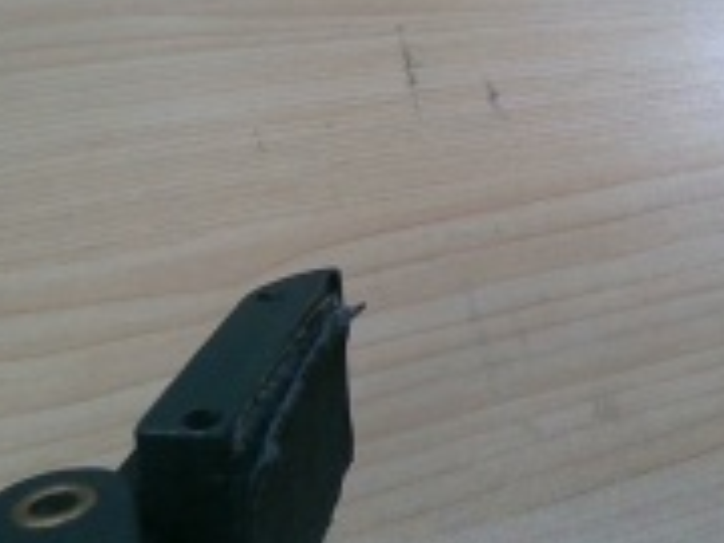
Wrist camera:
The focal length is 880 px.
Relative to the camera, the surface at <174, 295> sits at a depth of 0.206 m.
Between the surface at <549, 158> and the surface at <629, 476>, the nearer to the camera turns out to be the surface at <629, 476>.
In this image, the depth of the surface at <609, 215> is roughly 0.206 m.
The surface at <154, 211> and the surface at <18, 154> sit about 0.045 m from each other.
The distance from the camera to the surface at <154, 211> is 0.225 m.
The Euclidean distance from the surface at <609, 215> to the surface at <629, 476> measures 0.069 m.
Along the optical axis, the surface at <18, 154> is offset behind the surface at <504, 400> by 0.067 m.
